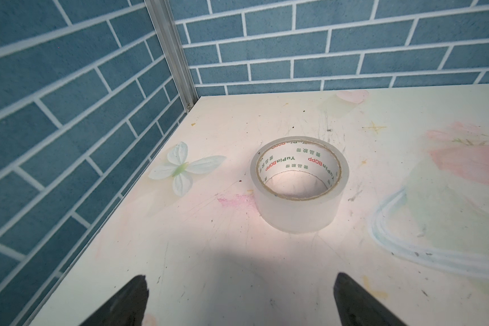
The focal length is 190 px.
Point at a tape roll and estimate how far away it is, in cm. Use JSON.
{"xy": [299, 169], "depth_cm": 24.7}
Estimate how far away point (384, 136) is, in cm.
26.4
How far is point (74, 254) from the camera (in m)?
0.275
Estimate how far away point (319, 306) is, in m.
0.151
